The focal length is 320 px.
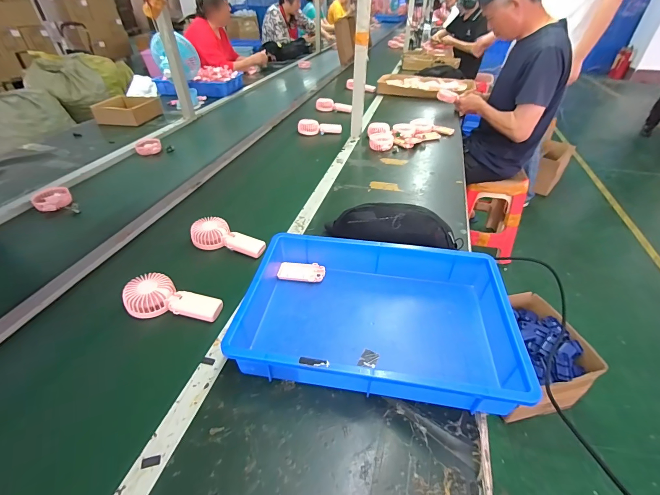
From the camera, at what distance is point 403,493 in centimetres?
39.0

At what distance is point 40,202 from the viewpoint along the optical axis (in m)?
0.857

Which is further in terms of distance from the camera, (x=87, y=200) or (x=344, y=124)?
(x=344, y=124)

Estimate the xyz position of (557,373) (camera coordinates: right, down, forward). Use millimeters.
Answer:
(727, 404, 1022)

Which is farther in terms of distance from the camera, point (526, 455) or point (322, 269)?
point (526, 455)

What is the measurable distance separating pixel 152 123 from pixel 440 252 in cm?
139.3

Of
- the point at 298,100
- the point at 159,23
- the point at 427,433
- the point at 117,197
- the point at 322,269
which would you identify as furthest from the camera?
the point at 298,100

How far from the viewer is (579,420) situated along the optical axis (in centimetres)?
109.3

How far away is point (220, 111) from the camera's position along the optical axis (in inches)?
67.39

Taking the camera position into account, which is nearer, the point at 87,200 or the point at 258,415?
the point at 258,415

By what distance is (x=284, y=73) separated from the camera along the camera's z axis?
2.193 m

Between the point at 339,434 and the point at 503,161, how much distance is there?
1.389m

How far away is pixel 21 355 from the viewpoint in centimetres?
54.8

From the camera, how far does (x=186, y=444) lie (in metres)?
0.425

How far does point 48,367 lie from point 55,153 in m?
0.892

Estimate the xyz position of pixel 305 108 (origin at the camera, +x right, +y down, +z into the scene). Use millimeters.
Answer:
(-123, -701, 1617)

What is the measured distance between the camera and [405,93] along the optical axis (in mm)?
1696

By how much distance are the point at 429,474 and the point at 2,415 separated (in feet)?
2.075

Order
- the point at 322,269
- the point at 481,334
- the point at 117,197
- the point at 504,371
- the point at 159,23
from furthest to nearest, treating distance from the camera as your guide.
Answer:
the point at 159,23, the point at 117,197, the point at 322,269, the point at 481,334, the point at 504,371

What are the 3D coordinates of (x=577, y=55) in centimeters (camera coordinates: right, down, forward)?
(117.6, -91.4, 152.3)

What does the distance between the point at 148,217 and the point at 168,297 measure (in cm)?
31.0

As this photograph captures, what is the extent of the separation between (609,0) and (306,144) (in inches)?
58.13

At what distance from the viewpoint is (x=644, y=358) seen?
1314mm
